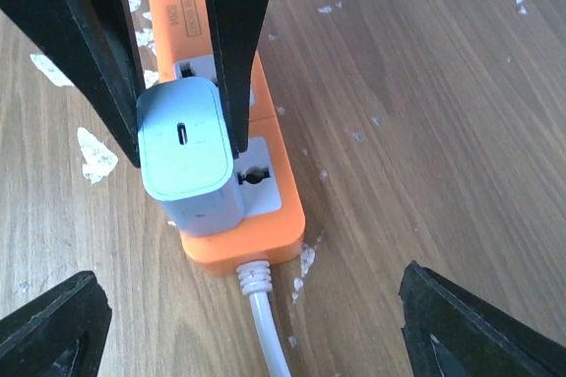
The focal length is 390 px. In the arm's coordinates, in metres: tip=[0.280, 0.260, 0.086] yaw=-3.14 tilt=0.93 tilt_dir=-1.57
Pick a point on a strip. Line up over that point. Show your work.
Strip: at (266, 213)
Where the gripper would land: (253, 316)
Offset right in the image: about 0.005 m
Offset up in the image: about 0.036 m
Image right, in the arm's axes = (cos(yaw), sin(yaw)) = (cos(-3.14), sin(-3.14)) = (-1.000, -0.002)
Image up, in the arm's axes = (-sin(yaw), cos(yaw)) = (0.002, -1.000)
Move = offset right * image right + offset up * image up = 0.005 * (-1.000, -0.002) + 0.036 * (0.002, -1.000) = (-0.005, -0.036) m
Target = tip + move = (0.280, 0.260) + (-0.005, -0.036) = (0.275, 0.224) m
Distance to move = sqrt((-0.005)^2 + (-0.036)^2) = 0.036 m
Lined up before the move (within 0.02 m)? 0.036 >= 0.02, so no
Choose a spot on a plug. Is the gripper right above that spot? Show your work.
Plug: at (187, 154)
Where the gripper would land: (253, 316)
Offset right in the image: about -0.020 m
Offset up in the image: about 0.040 m
Image right, in the arm's axes = (cos(yaw), sin(yaw)) = (cos(-3.14), sin(-3.14)) = (-1.000, -0.002)
Image up, in the arm's axes = (-sin(yaw), cos(yaw)) = (0.002, -1.000)
Move = offset right * image right + offset up * image up = -0.020 * (-1.000, -0.002) + 0.040 * (0.002, -1.000) = (0.020, -0.040) m
Target = tip + move = (0.280, 0.260) + (0.020, -0.040) = (0.300, 0.220) m
Distance to move = sqrt(0.020^2 + (-0.040)^2) = 0.045 m
Lined up (within 0.02 m)? 0.045 >= 0.02, so no
